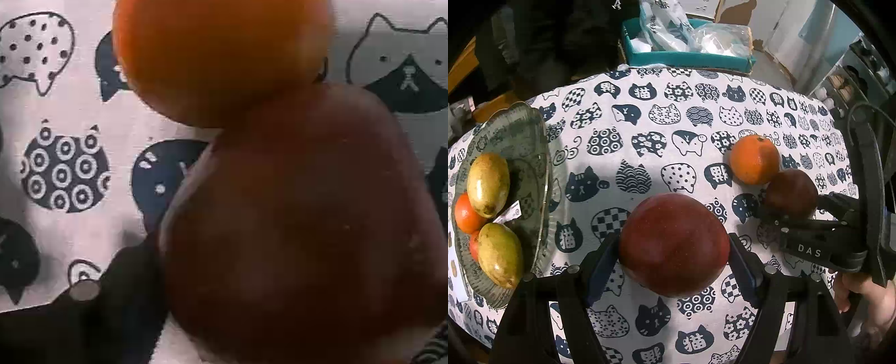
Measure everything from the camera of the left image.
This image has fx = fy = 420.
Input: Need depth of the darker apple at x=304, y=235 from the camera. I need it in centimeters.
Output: 7.0 cm
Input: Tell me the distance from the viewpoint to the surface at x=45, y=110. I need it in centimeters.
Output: 15.8 cm
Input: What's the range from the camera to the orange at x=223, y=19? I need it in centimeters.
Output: 9.1 cm
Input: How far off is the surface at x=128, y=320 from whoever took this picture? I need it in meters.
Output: 0.081 m
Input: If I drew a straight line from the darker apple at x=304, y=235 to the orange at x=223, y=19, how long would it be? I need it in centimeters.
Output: 5.3 cm
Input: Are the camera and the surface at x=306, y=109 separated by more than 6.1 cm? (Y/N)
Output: Y
